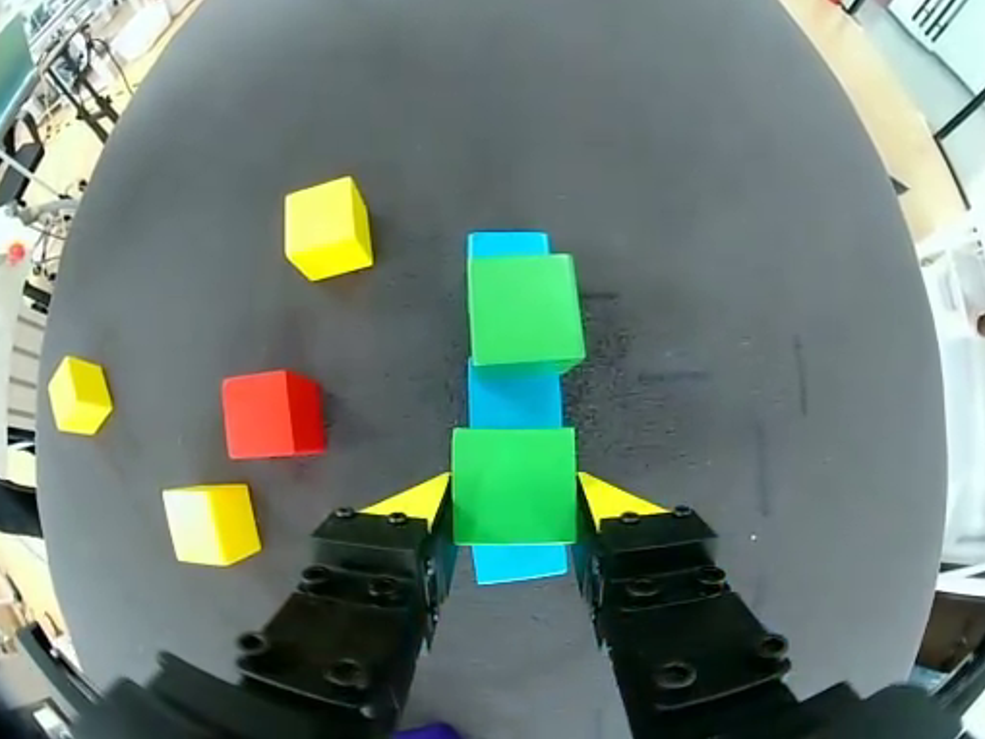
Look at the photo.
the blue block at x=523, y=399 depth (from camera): 131 mm
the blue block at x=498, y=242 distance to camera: 143 mm
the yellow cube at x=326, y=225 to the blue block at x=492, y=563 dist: 136 mm
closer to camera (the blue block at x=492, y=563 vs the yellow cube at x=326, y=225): the blue block
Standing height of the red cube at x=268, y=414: 30 mm
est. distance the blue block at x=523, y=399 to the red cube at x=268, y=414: 90 mm
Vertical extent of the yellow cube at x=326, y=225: 28 mm
